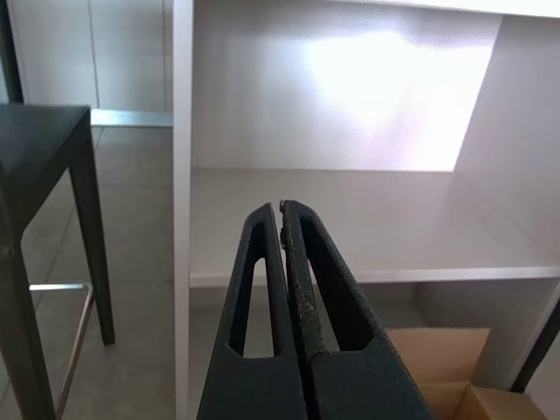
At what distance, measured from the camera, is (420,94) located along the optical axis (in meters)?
0.884

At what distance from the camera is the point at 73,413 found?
2.926ft

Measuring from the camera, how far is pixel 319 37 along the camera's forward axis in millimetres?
805

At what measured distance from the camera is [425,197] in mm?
854

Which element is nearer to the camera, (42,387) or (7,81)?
(42,387)

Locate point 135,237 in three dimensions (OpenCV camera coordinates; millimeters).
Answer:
(-460, 87, 1455)

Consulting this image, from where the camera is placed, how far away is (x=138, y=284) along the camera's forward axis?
1255 mm

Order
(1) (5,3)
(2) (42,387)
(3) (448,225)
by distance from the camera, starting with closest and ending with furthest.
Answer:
(2) (42,387)
(3) (448,225)
(1) (5,3)

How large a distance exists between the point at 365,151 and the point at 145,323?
674 mm

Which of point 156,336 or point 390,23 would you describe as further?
point 156,336

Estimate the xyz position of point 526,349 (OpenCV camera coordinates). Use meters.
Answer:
(0.413, 0.235, 0.796)

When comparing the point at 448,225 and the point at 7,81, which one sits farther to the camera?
the point at 7,81

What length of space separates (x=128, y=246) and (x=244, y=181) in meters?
0.709

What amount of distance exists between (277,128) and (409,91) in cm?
24.9

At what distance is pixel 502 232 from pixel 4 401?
0.994m

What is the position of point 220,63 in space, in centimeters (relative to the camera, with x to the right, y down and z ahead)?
(-10.2, -25.0, 80.0)

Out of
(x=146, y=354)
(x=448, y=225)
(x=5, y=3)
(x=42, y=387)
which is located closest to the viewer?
(x=42, y=387)

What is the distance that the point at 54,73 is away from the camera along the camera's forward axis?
6.828ft

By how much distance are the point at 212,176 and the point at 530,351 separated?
0.620m

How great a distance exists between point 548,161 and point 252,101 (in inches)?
19.25

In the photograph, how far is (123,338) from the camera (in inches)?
42.70

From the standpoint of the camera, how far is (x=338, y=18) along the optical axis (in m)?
0.796

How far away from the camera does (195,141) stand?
0.857 m
